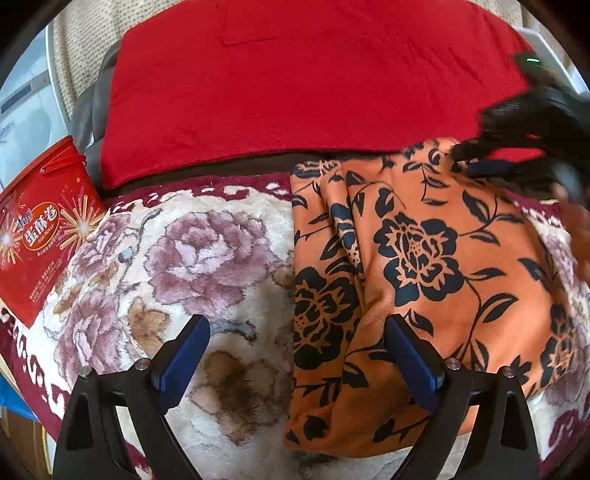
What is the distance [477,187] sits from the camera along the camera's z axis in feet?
0.496

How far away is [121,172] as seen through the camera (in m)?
0.374

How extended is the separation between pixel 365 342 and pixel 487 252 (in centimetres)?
11.0

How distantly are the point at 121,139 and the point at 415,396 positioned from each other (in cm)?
61.5

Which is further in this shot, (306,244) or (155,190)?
(155,190)

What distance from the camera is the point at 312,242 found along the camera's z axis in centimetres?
18.1

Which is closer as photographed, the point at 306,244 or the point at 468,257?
the point at 468,257

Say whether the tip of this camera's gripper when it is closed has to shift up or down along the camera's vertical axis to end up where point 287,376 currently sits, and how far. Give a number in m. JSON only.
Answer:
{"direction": "down", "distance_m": 0.058}

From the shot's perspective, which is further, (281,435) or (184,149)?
(184,149)

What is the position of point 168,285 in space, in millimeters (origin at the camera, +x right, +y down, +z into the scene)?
(-122, 30, 194)

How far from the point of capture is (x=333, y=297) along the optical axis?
146 millimetres

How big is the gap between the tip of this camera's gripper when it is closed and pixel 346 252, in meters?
0.060

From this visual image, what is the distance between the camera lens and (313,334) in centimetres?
13.6

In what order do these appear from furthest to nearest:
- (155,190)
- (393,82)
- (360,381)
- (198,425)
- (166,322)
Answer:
(155,190), (393,82), (166,322), (198,425), (360,381)

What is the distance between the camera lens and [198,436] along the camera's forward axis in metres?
0.114

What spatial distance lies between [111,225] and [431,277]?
0.433m

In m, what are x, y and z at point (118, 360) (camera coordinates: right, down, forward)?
(-0.155, 0.094, 0.138)

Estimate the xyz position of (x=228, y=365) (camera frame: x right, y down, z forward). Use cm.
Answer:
(-5.1, 8.6, 15.5)

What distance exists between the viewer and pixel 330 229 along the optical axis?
0.598ft

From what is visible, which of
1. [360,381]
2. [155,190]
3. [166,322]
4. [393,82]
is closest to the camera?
[360,381]

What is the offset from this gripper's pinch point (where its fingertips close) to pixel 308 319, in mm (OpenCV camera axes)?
(10, 8, 13)

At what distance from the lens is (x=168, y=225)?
0.811ft

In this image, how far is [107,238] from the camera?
0.875 ft

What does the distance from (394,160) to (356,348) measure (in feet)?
0.537

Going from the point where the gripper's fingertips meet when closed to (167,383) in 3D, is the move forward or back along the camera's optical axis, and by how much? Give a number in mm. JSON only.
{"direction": "back", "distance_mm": 69}

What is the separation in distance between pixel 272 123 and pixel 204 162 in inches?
5.46

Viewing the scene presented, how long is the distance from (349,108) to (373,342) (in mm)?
356
